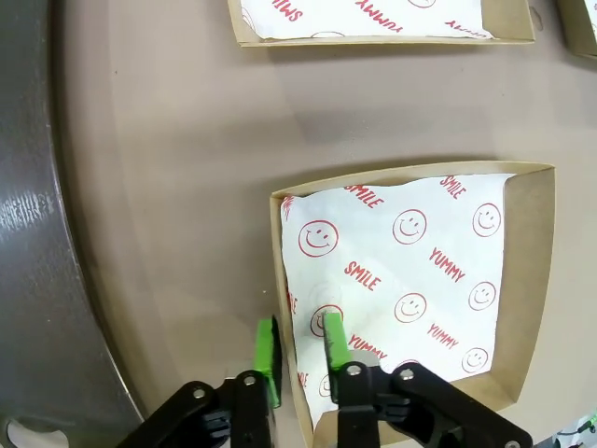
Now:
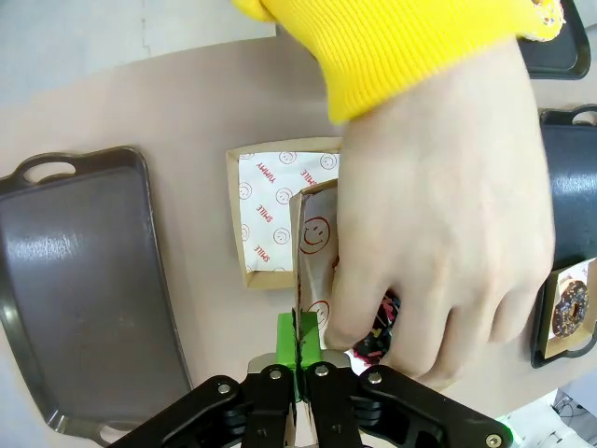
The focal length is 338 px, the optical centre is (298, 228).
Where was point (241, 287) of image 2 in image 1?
[232, 84]
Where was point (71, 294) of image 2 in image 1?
out of view
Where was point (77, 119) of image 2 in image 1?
out of view
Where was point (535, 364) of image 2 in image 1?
out of view
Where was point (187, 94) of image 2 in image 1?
out of view
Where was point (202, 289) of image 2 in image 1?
[139, 100]
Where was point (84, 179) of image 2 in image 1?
out of view
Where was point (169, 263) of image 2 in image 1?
[77, 53]
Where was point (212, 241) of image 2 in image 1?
out of view
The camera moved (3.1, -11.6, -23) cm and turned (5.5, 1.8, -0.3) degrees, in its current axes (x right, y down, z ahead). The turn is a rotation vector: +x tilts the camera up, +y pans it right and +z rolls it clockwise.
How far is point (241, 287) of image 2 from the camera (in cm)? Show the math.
Match in image 1: (232, 84)
Lens distortion: too large to triangulate
Depth by eye ≈ 37.2 cm
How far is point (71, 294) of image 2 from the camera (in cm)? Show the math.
Match in image 1: out of view, so can't triangulate
Depth by eye ≈ 35.5 cm
